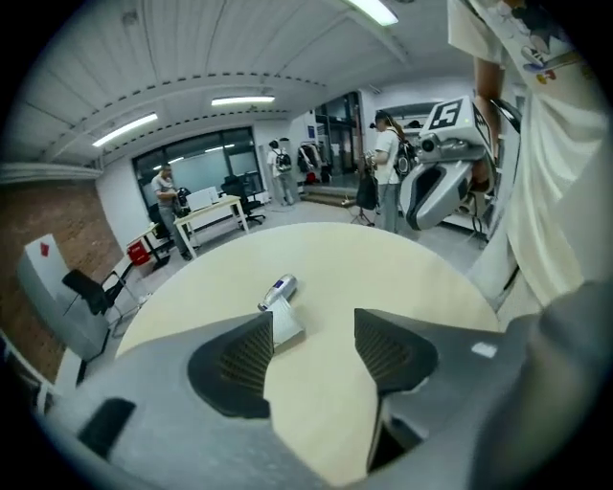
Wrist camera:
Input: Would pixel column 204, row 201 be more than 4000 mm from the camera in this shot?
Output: No.
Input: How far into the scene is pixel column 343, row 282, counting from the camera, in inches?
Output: About 12.6 in.
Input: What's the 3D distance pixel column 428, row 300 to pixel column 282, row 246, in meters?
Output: About 0.445 m.
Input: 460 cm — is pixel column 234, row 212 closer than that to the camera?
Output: Yes.
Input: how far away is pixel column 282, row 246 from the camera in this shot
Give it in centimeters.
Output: About 50.3 cm.
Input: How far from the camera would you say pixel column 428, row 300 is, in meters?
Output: About 0.232 m.
